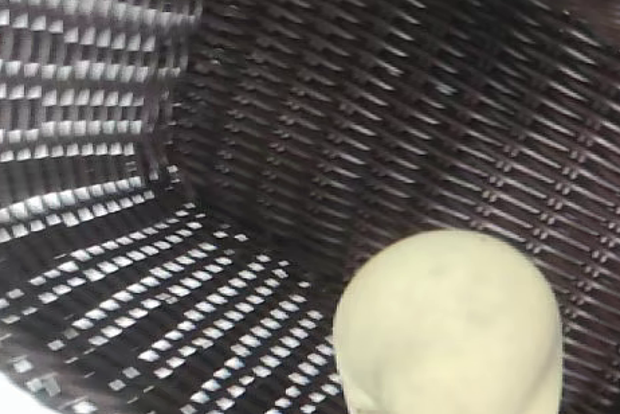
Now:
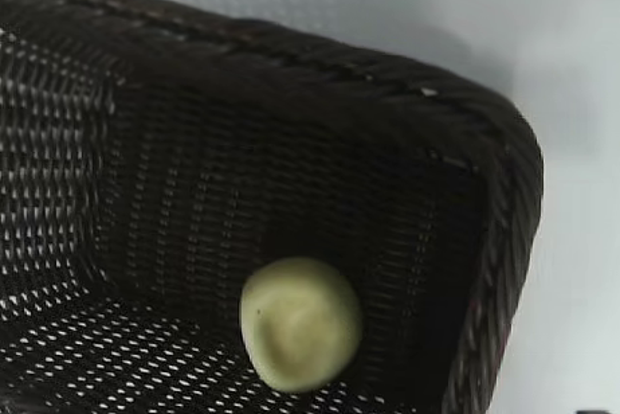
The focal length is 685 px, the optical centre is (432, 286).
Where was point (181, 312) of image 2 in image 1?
[288, 250]
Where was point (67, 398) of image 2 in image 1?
[146, 378]
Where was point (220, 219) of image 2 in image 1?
[379, 134]
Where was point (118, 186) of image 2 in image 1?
[222, 49]
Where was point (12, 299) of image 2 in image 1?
[52, 198]
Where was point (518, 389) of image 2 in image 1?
out of view
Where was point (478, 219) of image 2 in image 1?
out of view
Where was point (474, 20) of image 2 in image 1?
out of view
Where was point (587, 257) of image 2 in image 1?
out of view
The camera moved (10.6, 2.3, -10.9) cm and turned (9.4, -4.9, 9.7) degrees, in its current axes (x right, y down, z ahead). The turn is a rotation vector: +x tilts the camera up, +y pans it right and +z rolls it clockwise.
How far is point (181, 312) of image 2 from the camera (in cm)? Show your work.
Match in image 1: (288, 250)
Lens distortion: small
Without the rotation = (288, 250) rotated by (-9.4, 4.9, -9.7) degrees = (353, 382)
Shift in x = 353 - 181 = 172 px
Pixels from centre = 353 - 432 = -79 px
Depth = (focal length * move right - pixels from centre * move ahead) / shift = (685 * 10.6 - (-79) * (-10.9)) / 172 = (7261 - 861.1) / 172 = 6399.9 / 172 = 37.2 cm
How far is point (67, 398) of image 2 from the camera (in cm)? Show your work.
Match in image 1: (146, 378)
Lens distortion: small
Without the rotation = (146, 378) rotated by (-9.4, 4.9, -9.7) degrees = (231, 534)
Shift in x = 231 - 67 = 164 px
Pixels from centre = 231 - 432 = -201 px
Depth = (focal length * move right - pixels from centre * move ahead) / shift = (685 * 10.6 - (-201) * (-10.9)) / 164 = (7261 - 2190.9) / 164 = 5070.1 / 164 = 30.9 cm
